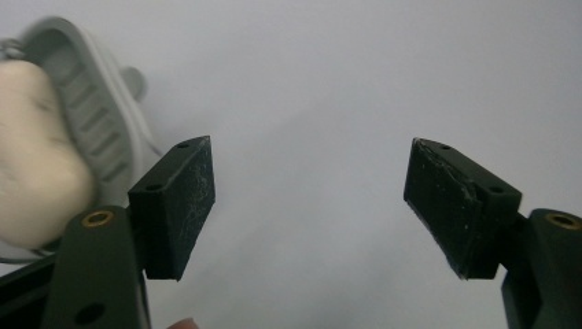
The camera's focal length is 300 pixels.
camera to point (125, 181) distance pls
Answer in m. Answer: 0.150m
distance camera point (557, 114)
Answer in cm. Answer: 23.4cm
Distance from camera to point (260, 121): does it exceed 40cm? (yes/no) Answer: No
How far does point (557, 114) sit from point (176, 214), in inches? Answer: 11.5in
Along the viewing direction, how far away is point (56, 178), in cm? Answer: 13.2cm
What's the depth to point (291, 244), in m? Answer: 0.182m
